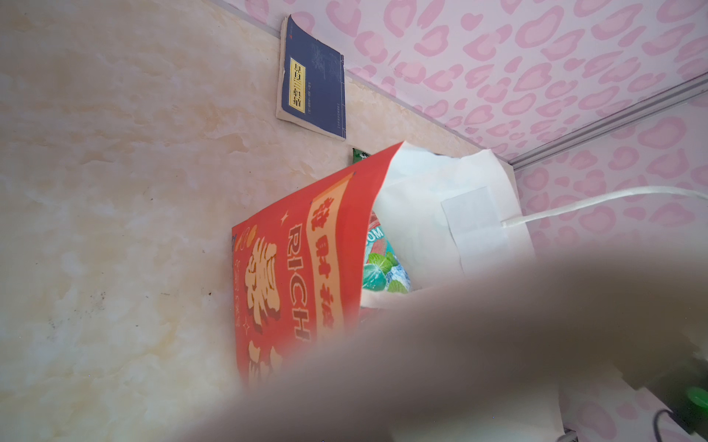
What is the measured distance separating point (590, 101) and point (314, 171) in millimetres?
723

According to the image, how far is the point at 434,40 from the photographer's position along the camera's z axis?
19.12 inches

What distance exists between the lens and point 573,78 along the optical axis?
55.6cm

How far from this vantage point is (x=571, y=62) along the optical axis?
52.2 centimetres

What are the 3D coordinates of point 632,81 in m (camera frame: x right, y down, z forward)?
(0.652, -0.297, 0.560)

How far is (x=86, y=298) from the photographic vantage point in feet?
0.798

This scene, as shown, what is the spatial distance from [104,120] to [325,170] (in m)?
0.283

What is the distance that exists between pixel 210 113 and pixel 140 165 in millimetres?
112

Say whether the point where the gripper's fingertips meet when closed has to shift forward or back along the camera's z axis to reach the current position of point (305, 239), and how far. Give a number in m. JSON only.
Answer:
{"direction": "forward", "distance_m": 0.054}

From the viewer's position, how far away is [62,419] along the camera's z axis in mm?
217

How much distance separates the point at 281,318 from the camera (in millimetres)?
171

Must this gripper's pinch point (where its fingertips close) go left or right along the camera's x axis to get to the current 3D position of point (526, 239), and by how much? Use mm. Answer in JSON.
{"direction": "right", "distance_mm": 150}

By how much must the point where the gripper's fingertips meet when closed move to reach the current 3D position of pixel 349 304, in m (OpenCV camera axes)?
(0.003, -0.016, 0.015)

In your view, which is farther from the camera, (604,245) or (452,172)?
(604,245)

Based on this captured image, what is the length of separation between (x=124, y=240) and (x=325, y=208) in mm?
267

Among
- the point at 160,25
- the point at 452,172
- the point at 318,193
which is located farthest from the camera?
the point at 160,25

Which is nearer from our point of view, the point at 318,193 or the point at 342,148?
the point at 318,193

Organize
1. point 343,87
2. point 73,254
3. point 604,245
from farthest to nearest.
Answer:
point 604,245, point 343,87, point 73,254

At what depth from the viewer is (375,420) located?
61 mm

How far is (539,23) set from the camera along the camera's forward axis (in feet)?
1.489

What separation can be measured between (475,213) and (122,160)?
1.249 ft

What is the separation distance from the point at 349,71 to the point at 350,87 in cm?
4.4

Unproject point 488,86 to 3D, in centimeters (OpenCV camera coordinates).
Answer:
(33.6, -29.6, 58.2)

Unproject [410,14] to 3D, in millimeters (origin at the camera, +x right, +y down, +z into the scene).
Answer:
(117, -347, 444)

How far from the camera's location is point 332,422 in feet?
0.198

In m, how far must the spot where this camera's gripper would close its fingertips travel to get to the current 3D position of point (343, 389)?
0.047
